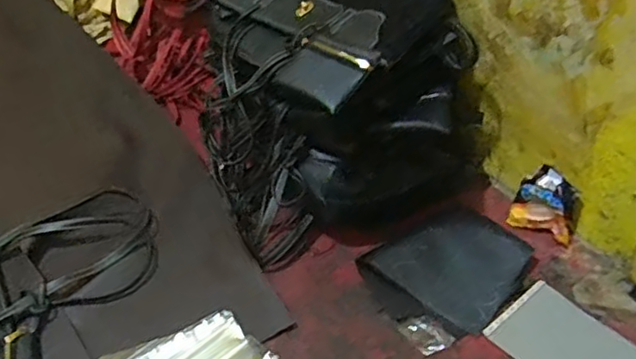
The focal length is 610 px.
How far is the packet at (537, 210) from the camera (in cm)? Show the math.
Edge pixels: (549, 165), (525, 229)
Real size ≈ 10.5 cm
Apparent size = √((549 − 525)² + (229 − 165)²) = 68 px
Depth = focal length × real size / apparent size = 610 × 10.5 / 68 = 94.2 cm
